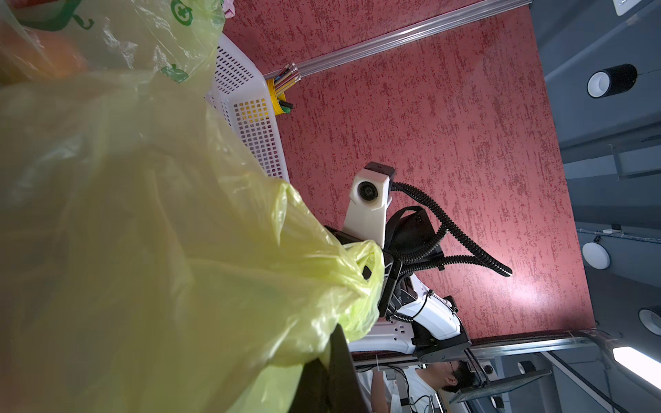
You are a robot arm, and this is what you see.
**Give the depth of the spot at (466,125) relative to the camera. Answer in m.**
0.786 m.

**Give the depth of the spot at (257,50) relative to the camera. Answer in m.**
0.722 m.

**Give the depth of the spot at (445,186) relative to the camera. Answer in m.**
0.799 m.

